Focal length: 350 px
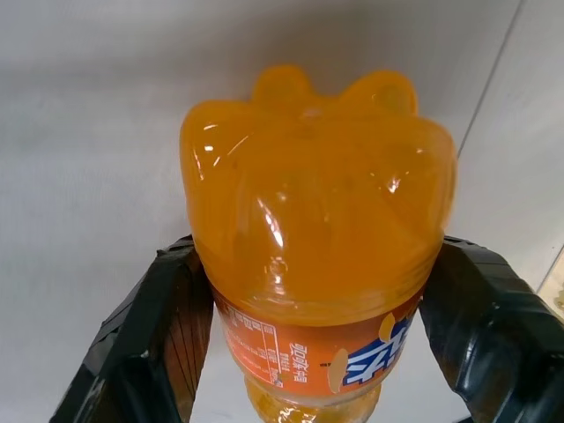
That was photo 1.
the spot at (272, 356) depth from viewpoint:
7.3cm.
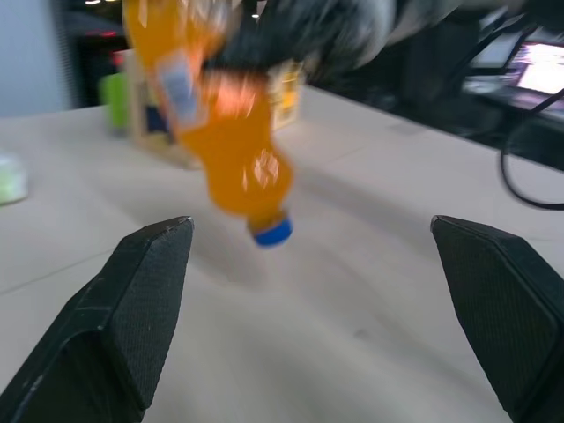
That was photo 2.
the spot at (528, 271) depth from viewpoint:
6.6cm.
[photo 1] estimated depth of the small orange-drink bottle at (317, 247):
6.1cm.
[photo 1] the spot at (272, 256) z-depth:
6.3cm.
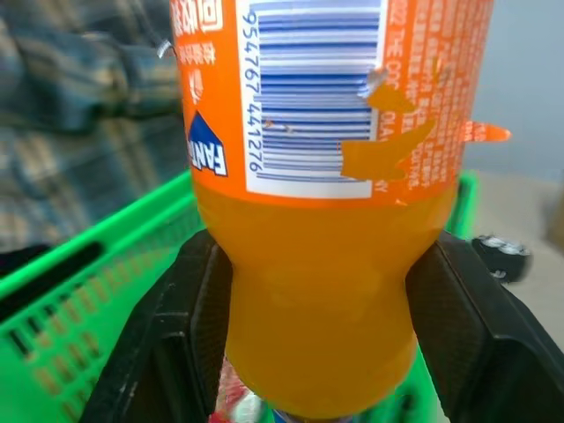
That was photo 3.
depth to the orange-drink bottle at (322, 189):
6.0cm.
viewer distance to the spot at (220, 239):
7.8cm.
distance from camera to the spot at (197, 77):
6.1cm.
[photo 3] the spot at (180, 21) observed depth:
6.2cm.
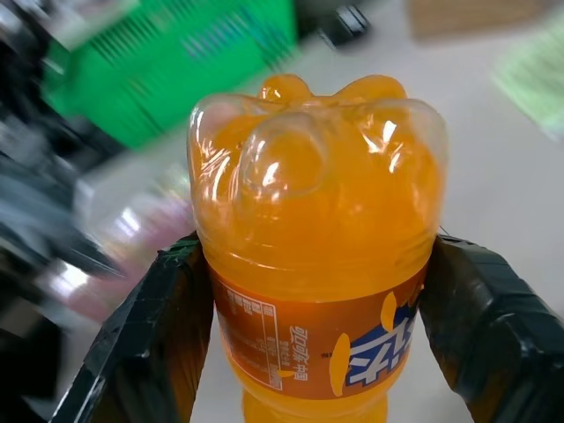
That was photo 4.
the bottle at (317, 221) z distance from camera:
6.3cm.
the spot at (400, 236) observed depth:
6.7cm.
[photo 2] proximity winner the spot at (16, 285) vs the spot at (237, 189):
The spot at (237, 189).
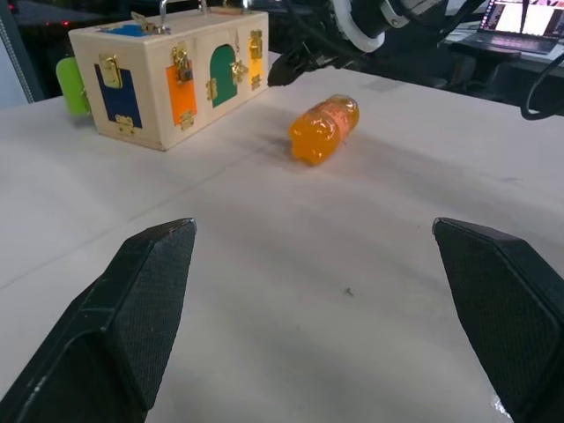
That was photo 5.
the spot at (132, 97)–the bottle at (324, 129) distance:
20.9cm.
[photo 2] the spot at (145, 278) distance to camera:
7.0cm.
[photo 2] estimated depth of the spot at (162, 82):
17.1cm.
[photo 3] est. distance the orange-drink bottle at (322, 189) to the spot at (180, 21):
4.0cm.
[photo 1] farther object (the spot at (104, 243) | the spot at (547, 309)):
The spot at (104, 243).
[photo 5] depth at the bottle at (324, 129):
35.7cm.
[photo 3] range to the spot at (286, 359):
8.8cm.
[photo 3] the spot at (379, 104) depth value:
5.5cm.
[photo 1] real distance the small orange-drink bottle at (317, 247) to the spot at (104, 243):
7.5cm.
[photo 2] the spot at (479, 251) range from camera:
7.8cm.
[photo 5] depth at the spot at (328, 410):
17.0cm.
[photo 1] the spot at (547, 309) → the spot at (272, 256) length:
4.9cm.
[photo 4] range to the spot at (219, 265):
7.2cm.
